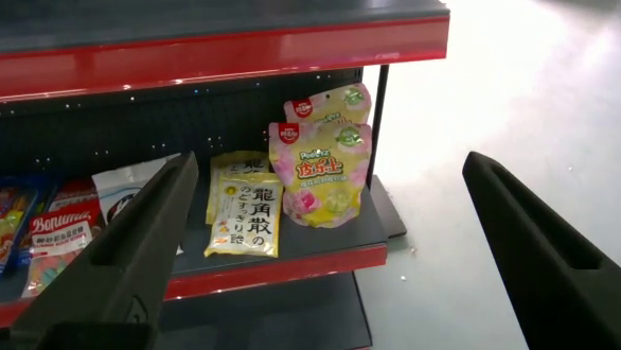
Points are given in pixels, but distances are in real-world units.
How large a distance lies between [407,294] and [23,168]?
112.6cm

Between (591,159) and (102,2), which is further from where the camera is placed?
(591,159)

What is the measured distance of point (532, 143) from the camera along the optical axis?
1.653m

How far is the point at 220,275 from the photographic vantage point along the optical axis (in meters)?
0.607

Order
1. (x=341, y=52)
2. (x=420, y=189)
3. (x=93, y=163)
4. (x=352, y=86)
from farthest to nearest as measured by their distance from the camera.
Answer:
(x=420, y=189) > (x=93, y=163) > (x=352, y=86) > (x=341, y=52)

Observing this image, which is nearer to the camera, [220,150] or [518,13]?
[220,150]

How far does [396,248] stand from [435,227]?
185 millimetres

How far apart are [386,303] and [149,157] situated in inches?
34.08

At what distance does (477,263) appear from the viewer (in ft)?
4.169

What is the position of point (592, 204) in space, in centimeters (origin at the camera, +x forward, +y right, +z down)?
(143.5, 112.8, 11.7)

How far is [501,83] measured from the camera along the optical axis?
1.930 meters

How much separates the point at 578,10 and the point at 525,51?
0.712 metres

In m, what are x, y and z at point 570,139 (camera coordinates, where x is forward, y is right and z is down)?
(1.669, 1.212, -0.166)

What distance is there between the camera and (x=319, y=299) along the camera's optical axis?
39.84 inches

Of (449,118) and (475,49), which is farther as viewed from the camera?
(475,49)

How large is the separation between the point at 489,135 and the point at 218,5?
1.631 meters

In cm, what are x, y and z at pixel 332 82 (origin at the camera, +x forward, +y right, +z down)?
(72.0, 4.5, -18.9)

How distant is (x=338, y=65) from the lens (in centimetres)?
33.5

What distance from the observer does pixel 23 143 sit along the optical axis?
696 millimetres

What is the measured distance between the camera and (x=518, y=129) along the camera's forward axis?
5.608 feet

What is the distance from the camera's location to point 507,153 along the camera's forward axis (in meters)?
1.613

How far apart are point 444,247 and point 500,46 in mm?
1497

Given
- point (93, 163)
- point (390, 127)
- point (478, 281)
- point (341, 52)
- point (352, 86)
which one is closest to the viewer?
point (341, 52)
